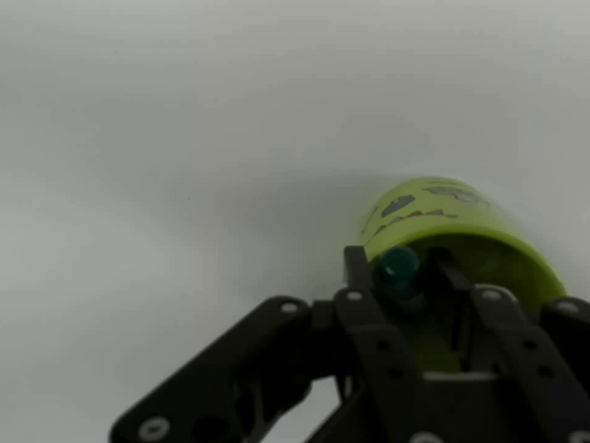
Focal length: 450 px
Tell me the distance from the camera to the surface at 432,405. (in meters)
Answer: 0.076 m
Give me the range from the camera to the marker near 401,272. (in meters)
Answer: 0.168 m
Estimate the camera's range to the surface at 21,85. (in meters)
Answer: 0.275 m
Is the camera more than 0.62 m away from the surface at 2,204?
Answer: no
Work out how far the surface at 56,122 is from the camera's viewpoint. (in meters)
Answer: 0.278 m
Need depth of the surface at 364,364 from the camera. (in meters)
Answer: 0.090 m
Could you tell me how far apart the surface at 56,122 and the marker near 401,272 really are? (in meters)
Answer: 0.227 m
